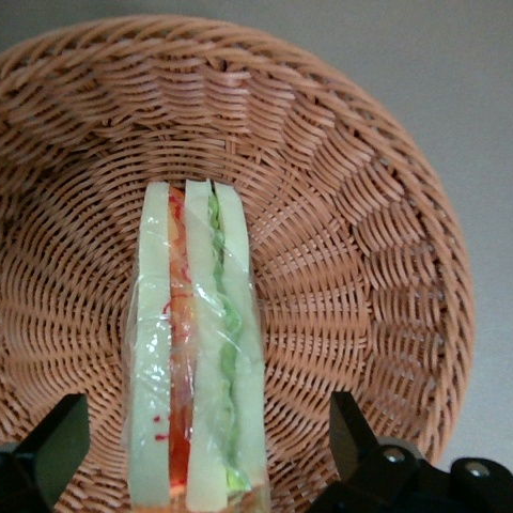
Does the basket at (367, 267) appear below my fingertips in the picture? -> No.
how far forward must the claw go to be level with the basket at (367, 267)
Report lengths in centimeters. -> 7.1 centimeters from the fingertips.
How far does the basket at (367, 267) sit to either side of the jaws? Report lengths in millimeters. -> Approximately 70 millimeters to the right.
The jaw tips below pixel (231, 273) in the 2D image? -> Yes.
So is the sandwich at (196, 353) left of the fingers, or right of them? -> Should be left.
